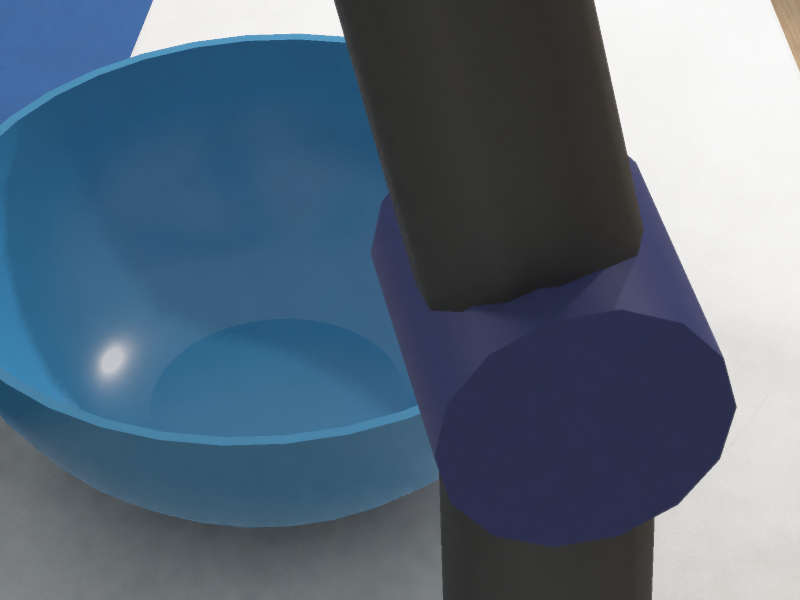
**Question:** How big is the depth gap between the spot at (776, 66) and the spot at (527, 209)?
**Answer:** 16.8in behind.

**Question:** What's the distance from my viewpoint to the bowl at (206, 286)?
**Answer:** Depth: 32.5in.

**Question:** How far is the spot at (65, 168) from where the picture was taken?
**Answer:** The spot at (65, 168) sits about 31.9in away.

**Question:** Say the depth of the spot at (137, 260).
**Answer:** 32.3in, roughly.

**Question:** Straight-line distance, the bowl at (206, 286) to the spot at (776, 66)?
**Answer:** ~8.2in

**Question:** If you stretched a string from the spot at (65, 168) straight to the spot at (527, 209), how long would it be?
**Answer:** I get 13.4in.

